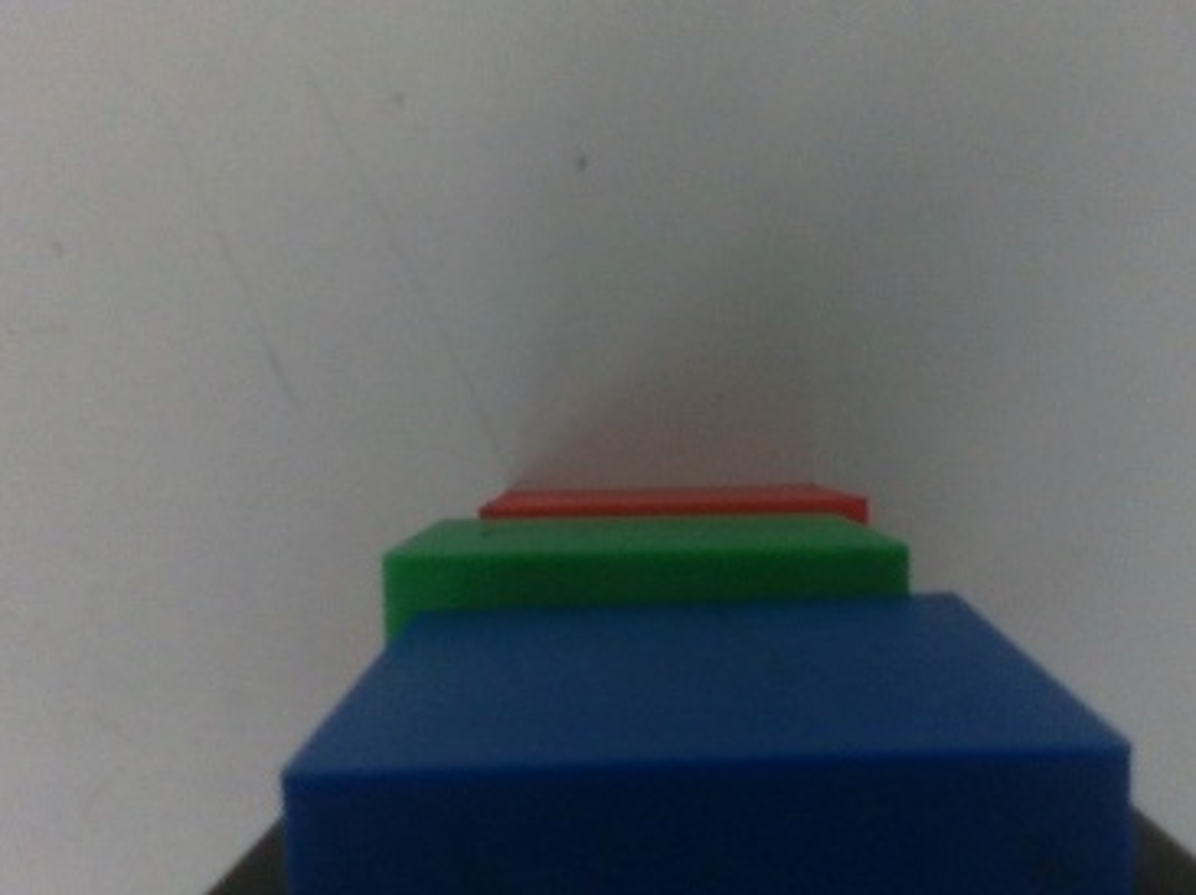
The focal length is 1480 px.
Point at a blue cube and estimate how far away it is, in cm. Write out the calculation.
Position in the image: (707, 847)
Opposite edges: (289, 850), (1129, 850)
Apparent size = 1129 - 289 = 840 px
Physical size ~ 5.4 cm
Depth = focal length * physical size / apparent size = 1480 * 5.4 / 840 = 9.5 cm
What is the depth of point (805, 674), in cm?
11.7
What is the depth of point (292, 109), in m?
0.230
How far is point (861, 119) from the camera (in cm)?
23.3
